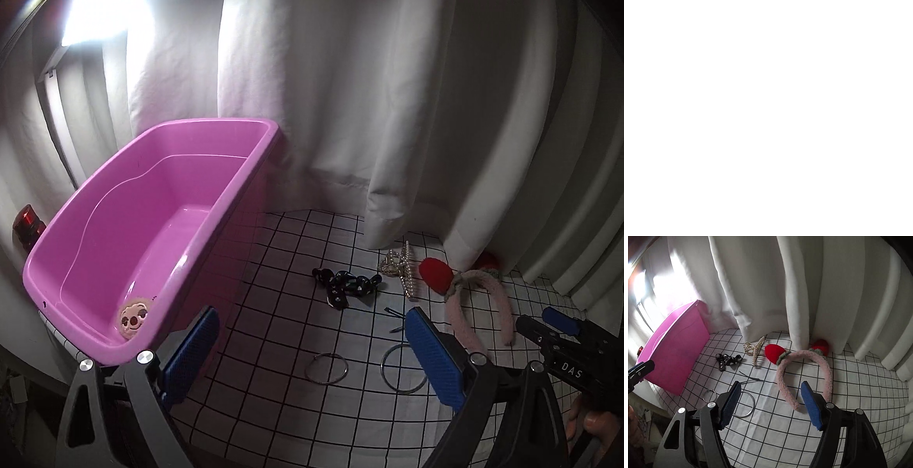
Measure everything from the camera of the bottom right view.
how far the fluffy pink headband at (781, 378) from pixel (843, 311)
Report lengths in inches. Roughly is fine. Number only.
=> 9
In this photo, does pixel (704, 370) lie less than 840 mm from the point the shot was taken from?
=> yes
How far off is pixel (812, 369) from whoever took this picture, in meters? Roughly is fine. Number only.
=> 0.29
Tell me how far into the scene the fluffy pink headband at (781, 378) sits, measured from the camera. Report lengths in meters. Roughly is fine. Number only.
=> 0.26
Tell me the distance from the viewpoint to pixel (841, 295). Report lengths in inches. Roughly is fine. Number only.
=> 7
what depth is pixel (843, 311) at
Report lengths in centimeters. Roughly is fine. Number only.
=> 20
